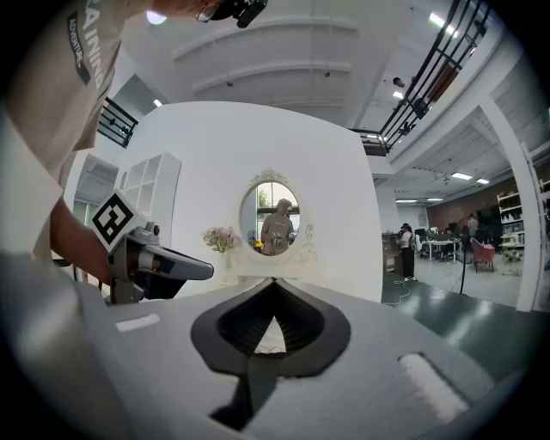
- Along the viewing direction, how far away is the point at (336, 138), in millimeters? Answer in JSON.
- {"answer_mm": 1028}
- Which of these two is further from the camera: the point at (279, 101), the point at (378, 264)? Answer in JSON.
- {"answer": "point at (279, 101)"}
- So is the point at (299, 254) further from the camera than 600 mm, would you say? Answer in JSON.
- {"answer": true}
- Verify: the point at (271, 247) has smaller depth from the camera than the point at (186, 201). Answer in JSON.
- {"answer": true}
